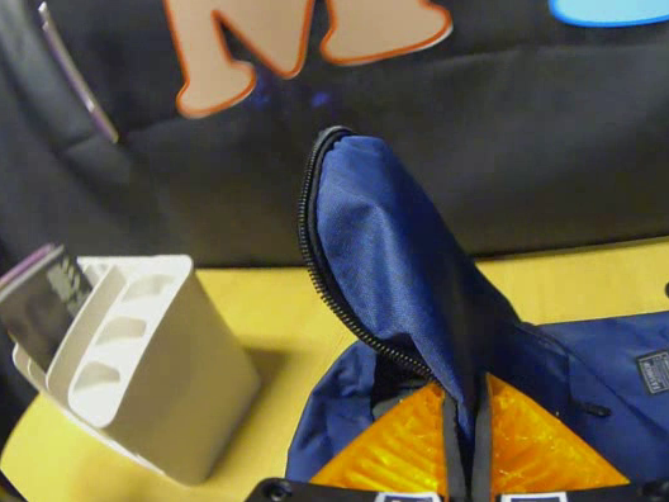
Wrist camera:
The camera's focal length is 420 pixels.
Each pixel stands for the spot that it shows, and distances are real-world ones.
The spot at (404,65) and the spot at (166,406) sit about 45 centimeters from each other.
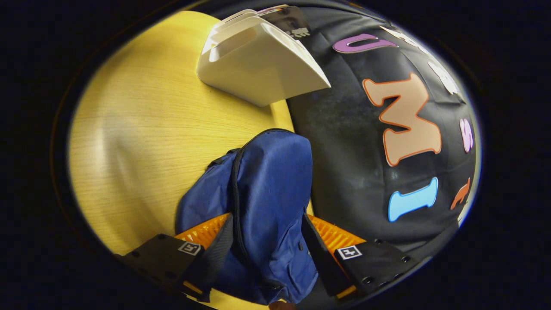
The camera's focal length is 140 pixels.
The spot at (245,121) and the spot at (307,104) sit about 33 centimeters from each other.
